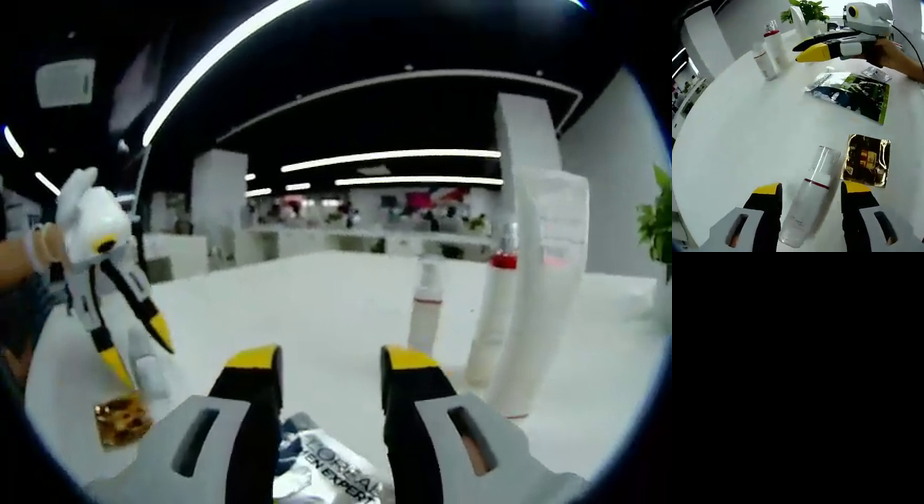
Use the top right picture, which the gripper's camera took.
Q1. From the camera's point of view, which is nearer: the white bottle at pixel (808, 205) or the white table at pixel (741, 136)?
A1. The white bottle sits closer.

Q2. Which lies at the greater depth: the surface at (877, 159) or the surface at (738, 72)?
A2. Probably the surface at (738, 72).

Q3. Let me know the depth of the surface at (810, 110).
A3. Somewhere near 18.6 centimeters.

Q4. In this image, is the surface at (760, 149) over 30 centimeters away from the camera?
A4. No.

Q5. Please estimate how far the white bottle at pixel (808, 205) lies from the surface at (870, 179).
A5. It comes to 8.1 centimeters.

Q6. Please report the distance between the lens and the surface at (741, 110).
A6. Around 24.5 centimeters.

Q7. What's the camera's distance to the surface at (870, 179)?
A7. Close to 10.2 centimeters.

Q8. How much distance lies between the white table at pixel (741, 136) and the surface at (741, 110), point to point?
A8. Looks like 8.3 centimeters.

